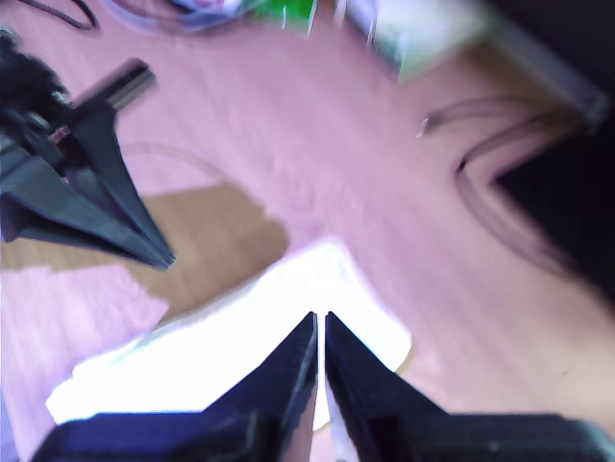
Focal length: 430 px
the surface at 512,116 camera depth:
46.6 centimeters
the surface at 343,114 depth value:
47.0 centimeters
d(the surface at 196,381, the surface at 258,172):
20.2 centimeters
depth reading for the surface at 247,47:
52.5 centimeters
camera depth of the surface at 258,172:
43.2 centimeters
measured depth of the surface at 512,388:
32.8 centimeters
